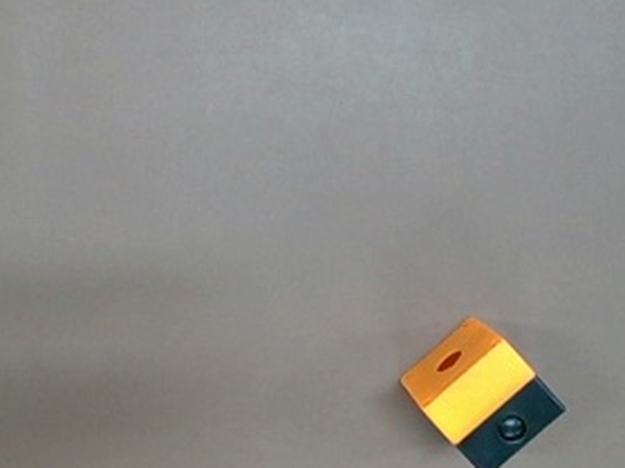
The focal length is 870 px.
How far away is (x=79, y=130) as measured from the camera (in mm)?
609

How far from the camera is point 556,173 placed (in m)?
0.65

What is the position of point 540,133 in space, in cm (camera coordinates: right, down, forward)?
(16.2, -7.3, 64.5)

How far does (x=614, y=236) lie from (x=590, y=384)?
111 millimetres

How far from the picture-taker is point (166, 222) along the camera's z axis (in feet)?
2.05

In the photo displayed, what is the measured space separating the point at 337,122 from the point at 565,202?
0.578 ft

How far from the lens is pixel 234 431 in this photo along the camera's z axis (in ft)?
2.13

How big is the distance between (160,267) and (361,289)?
148mm

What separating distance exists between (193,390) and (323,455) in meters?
0.11

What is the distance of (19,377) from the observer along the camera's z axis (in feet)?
2.05

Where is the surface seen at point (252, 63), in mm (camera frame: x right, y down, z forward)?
(-44, -122, 616)

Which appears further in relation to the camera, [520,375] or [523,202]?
[523,202]

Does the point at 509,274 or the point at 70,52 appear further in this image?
the point at 509,274

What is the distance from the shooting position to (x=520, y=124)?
64.3cm

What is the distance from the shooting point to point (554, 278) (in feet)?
2.16

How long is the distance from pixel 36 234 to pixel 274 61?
8.36 inches

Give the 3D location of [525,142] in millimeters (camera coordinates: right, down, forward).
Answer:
(151, -66, 645)

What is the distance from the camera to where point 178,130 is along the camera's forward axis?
24.28 inches

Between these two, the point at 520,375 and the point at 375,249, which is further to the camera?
the point at 375,249

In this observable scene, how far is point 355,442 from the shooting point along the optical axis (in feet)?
2.16

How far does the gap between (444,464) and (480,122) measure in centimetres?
25.6
